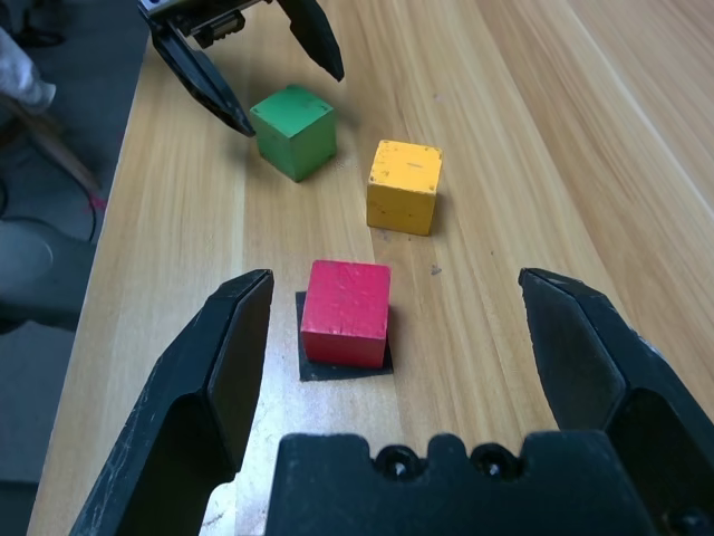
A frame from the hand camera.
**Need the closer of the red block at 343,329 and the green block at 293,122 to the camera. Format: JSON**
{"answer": "red block"}

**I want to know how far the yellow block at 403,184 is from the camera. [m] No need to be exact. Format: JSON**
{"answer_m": 0.25}

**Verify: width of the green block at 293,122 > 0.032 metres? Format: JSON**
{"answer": true}

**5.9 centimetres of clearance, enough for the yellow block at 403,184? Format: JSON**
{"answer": true}

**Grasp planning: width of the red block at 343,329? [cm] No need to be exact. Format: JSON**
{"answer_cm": 4}

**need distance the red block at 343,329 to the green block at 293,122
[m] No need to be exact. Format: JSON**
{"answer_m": 0.15}

